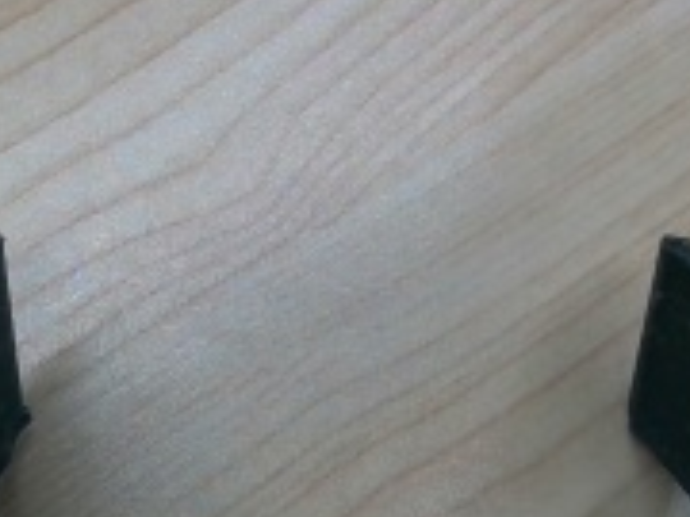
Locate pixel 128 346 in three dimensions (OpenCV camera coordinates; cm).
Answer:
(-2.8, 1.1, 10.5)

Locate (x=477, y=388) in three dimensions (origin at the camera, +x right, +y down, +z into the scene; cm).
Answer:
(1.7, 1.7, 10.7)

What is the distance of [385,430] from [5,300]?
48mm

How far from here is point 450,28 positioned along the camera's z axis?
0.441 ft

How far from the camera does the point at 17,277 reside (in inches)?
4.25

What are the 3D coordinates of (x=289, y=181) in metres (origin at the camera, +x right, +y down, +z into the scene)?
(-0.008, -0.011, 0.119)

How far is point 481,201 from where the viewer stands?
120mm

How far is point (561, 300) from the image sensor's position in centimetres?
11.4

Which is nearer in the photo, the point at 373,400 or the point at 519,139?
the point at 373,400

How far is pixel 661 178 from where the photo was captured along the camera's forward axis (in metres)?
0.124

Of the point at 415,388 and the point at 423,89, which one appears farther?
the point at 423,89

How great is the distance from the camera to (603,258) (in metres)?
0.117

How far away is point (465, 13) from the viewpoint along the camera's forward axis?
136 mm

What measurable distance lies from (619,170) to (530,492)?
0.050m

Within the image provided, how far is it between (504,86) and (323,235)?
0.038 m

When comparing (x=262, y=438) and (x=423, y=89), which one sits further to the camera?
(x=423, y=89)

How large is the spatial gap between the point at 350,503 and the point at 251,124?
5.6 centimetres

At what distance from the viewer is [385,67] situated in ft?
0.425

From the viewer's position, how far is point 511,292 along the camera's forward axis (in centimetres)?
11.4

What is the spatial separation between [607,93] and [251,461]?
77 mm

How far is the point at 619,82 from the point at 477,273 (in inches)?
1.62
